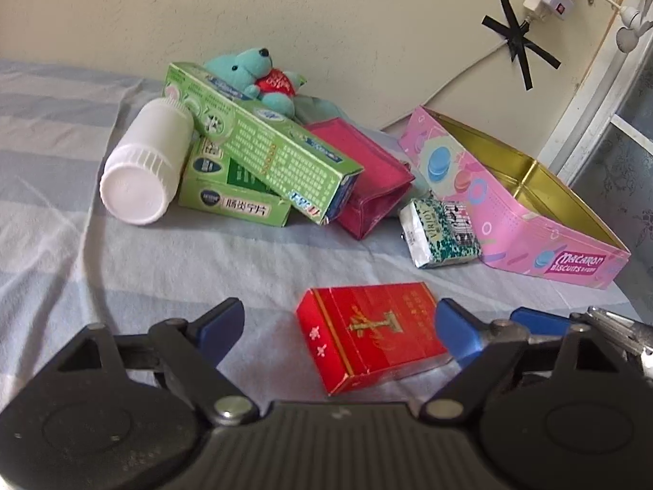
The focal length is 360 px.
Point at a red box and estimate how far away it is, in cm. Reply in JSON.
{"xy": [367, 336], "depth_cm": 17.5}
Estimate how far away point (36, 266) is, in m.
0.15
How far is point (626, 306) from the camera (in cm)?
43.3
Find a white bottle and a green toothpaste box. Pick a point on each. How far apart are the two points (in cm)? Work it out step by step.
White bottle: pixel (141, 174), depth ≈ 18.3 cm
Green toothpaste box: pixel (290, 159), depth ≈ 23.7 cm
Difference across the image ≈ 8.3 cm
Depth difference = 23.7 − 18.3 = 5.4 cm
Straight-line distance = √(difference across the image² + depth difference²) = √(8.3² + 5.4²) = 9.9 cm
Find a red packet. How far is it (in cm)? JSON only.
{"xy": [383, 183], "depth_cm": 27.5}
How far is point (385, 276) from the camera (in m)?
0.27
